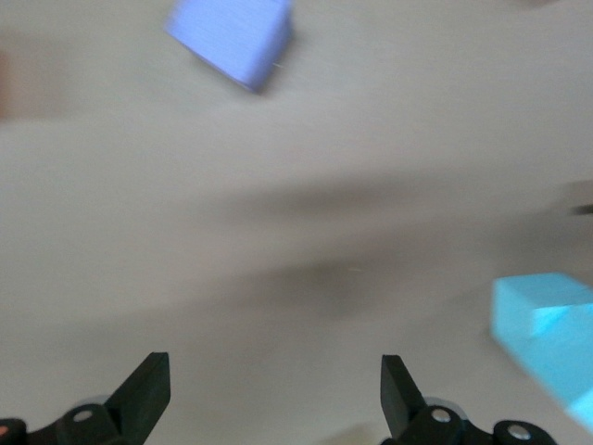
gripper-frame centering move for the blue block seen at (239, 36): Left by 0.028 metres, up by 0.177 metres.
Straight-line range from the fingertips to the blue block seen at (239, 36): 0.197 metres.
